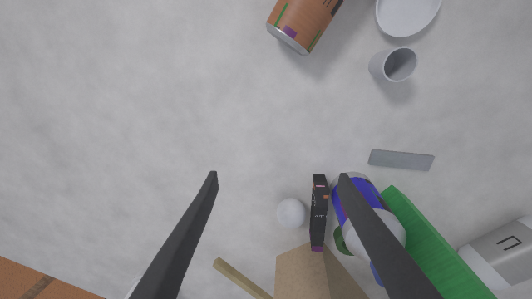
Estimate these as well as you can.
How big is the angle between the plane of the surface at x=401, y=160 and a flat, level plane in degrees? 0
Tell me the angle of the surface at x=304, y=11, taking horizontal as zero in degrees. 3
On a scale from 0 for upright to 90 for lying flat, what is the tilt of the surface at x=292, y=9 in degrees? 71
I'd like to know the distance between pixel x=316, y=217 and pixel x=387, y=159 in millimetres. 121
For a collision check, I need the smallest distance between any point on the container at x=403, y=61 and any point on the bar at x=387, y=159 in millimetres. 89
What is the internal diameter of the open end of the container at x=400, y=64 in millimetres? 28
